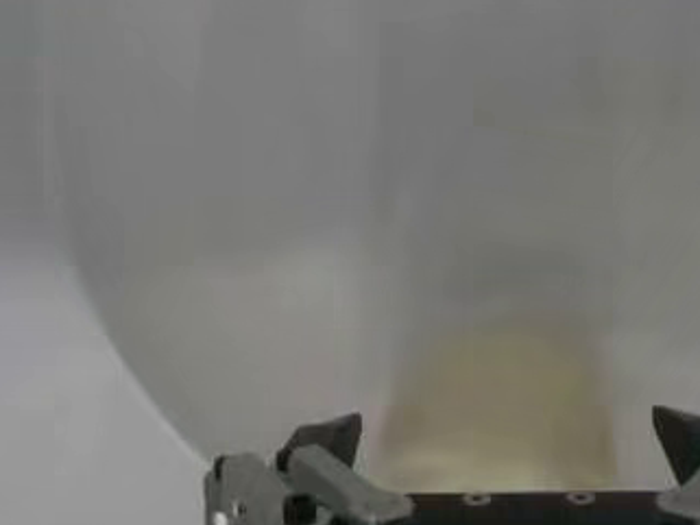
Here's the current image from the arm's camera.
Quick sanity check: point [284, 371] more than 100 millimeters out from the camera?
1: Yes
2: No
=> 1: Yes
i need the depth for point [35, 177]
1: 356 millimeters
2: 252 millimeters
=> 2: 252 millimeters
From where this photo was taken, how far away is point [186, 458]?
1: 127 millimeters
2: 258 millimeters
=> 2: 258 millimeters
Let me know the depth of point [441, 131].
1: 122 millimeters
2: 470 millimeters
3: 239 millimeters
=> 3: 239 millimeters
depth from camera for point [186, 386]
1: 71 millimeters
2: 254 millimeters
3: 108 millimeters
4: 166 millimeters
=> 2: 254 millimeters
